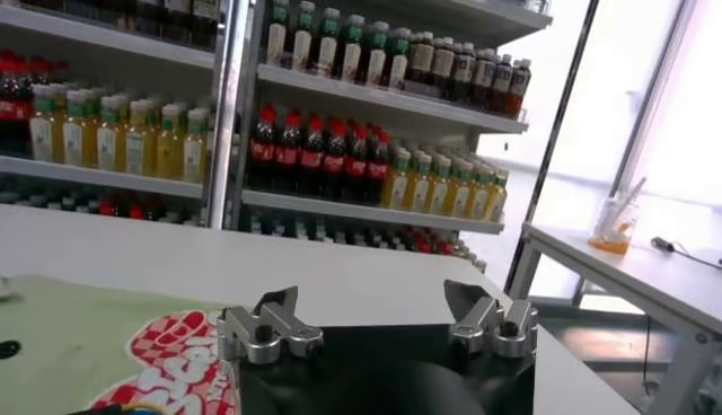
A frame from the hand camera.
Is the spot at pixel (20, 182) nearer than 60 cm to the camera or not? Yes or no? No
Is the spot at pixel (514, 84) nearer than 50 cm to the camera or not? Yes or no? No
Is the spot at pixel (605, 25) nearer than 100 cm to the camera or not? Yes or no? No
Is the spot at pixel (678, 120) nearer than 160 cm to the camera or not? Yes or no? No
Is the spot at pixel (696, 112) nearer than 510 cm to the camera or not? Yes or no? Yes
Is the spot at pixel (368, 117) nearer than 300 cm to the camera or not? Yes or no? Yes
